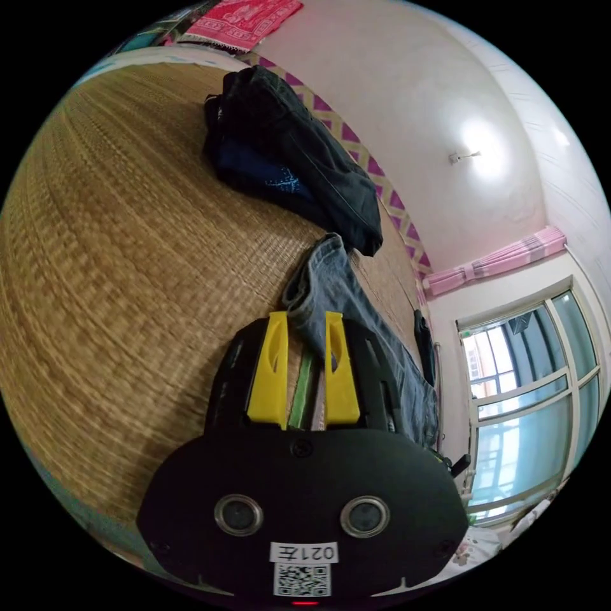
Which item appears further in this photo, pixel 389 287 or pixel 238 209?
pixel 389 287

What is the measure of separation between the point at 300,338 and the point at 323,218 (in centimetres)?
18.4

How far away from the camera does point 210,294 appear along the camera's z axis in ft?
0.410

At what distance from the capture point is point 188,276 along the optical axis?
0.375ft

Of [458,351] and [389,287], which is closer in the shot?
[389,287]

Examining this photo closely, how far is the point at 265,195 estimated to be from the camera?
0.609ft

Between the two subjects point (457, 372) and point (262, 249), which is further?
point (457, 372)

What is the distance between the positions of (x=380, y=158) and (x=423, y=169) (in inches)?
15.37

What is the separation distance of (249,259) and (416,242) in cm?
199.4

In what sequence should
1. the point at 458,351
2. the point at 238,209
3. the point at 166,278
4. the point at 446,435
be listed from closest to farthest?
the point at 166,278
the point at 238,209
the point at 446,435
the point at 458,351

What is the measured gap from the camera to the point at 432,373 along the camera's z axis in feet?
2.185

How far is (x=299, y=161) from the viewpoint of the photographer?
0.494 ft

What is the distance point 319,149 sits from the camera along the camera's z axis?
0.149 meters

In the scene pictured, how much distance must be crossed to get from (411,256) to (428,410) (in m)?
1.673

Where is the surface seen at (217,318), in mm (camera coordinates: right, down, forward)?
(-69, 6, 125)

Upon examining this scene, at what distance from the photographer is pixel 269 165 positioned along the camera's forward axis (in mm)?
148

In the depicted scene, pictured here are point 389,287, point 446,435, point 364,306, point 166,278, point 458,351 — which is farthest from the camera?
point 458,351

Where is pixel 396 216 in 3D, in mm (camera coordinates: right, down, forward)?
(844, -919, 1476)

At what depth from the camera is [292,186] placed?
180 millimetres

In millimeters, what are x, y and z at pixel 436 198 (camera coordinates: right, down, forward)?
(1179, -1044, 1211)

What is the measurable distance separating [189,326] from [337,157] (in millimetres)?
256

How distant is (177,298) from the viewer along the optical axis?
0.347ft

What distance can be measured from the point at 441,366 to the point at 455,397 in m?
0.293
